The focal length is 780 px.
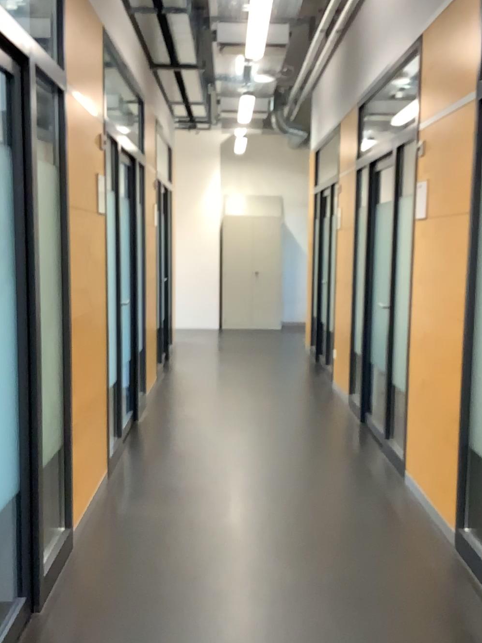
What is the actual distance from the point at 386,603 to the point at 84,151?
7.91 ft

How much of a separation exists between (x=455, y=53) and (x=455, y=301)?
1.19 m

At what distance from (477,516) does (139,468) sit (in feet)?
7.34

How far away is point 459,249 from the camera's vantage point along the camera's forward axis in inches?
149

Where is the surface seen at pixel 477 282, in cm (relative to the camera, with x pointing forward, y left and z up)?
(348, -106, 17)

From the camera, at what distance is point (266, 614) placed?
9.72ft

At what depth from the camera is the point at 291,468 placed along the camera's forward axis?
16.0 ft

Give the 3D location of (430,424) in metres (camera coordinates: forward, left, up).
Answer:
(4.07, -1.00, -0.54)

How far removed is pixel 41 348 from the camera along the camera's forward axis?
10.9ft

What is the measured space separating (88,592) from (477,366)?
191 centimetres

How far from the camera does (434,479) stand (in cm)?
401

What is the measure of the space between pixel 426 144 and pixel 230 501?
2.17 metres

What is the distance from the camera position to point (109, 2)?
176 inches

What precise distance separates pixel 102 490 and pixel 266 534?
108cm

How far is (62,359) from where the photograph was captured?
353 cm

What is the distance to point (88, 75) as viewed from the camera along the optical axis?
4.16 meters

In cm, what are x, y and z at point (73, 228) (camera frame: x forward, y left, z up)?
(358, 76, 42)

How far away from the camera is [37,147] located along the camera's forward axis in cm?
344
